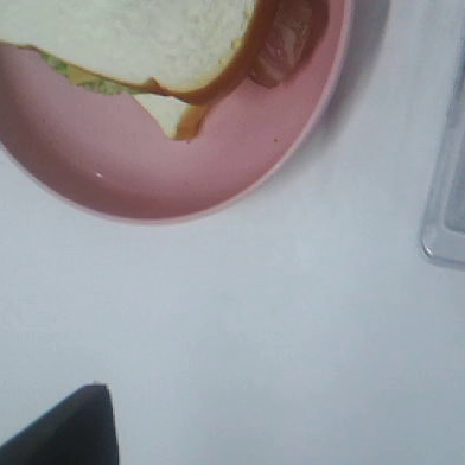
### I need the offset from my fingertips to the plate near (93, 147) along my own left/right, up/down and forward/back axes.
0.107 m to the left / 0.016 m up / 0.220 m forward.

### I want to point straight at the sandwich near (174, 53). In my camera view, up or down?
Up.

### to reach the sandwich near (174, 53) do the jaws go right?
No.

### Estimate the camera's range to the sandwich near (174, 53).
0.244 m.

